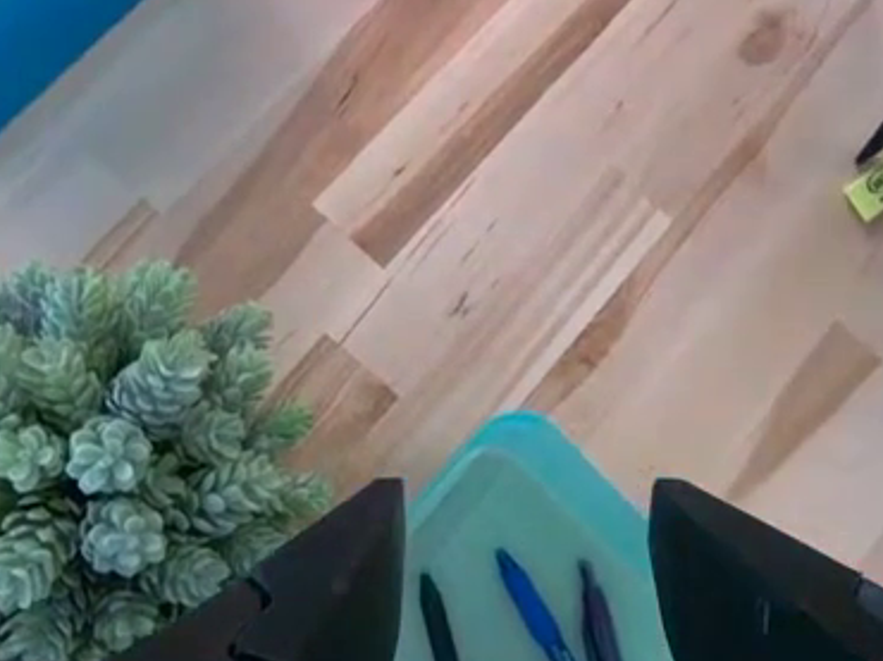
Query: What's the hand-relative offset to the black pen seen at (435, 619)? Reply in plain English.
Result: Approximately 2.6 centimeters to the left, 15.7 centimeters down and 18.7 centimeters forward.
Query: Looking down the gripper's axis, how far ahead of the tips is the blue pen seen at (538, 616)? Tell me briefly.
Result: Close to 19.1 centimeters.
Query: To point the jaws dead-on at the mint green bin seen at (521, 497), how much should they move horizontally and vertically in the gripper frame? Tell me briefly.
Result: Go 1.2 centimeters to the right and 11.4 centimeters down.
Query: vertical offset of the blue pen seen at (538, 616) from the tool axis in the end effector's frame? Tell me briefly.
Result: 15.9 centimeters down in the tool frame.
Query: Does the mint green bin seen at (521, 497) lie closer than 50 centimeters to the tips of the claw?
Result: Yes
